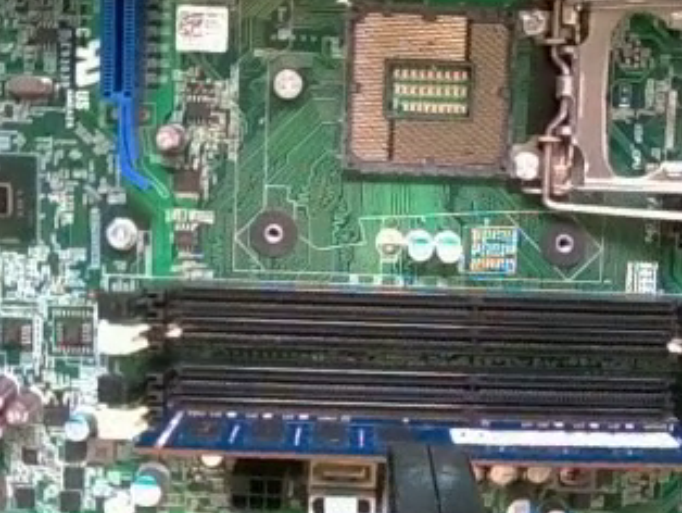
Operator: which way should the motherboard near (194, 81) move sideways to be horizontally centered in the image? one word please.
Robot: Right
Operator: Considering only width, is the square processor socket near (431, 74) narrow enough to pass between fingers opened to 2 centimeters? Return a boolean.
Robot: False
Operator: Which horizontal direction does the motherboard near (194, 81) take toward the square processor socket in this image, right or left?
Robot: Right
